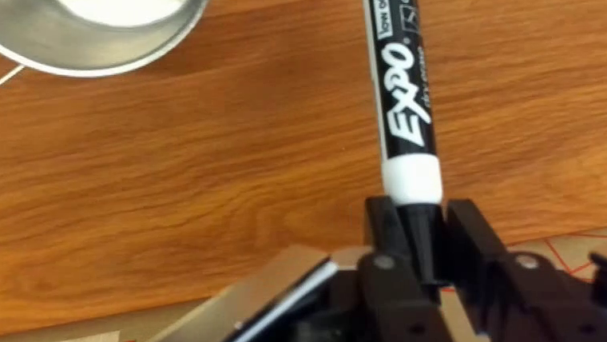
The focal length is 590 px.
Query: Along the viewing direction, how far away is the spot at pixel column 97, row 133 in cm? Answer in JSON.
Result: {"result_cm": 29.3}
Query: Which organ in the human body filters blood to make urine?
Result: The kidneys filter blood to make urine.
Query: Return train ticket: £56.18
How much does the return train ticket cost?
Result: £56.18
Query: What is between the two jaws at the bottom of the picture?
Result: The end of a marker
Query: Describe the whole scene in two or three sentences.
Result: A black Expo dry-erase marker with a white band is between the dark fingers of a gripper, above a brown wood-grain surface. A silver round container, partly cut off, is at the top left. Part of a lighter surface with thin red lines shows at the lower right.
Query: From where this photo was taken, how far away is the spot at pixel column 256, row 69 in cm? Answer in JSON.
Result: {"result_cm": 28.3}
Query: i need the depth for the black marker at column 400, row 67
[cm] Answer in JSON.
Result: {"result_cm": 17.5}
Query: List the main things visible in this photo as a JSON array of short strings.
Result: ["black Expo marker", "silver round container", "wood-grain surface", "black gripper fingers"]
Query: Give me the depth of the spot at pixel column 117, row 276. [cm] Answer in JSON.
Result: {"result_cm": 33.0}
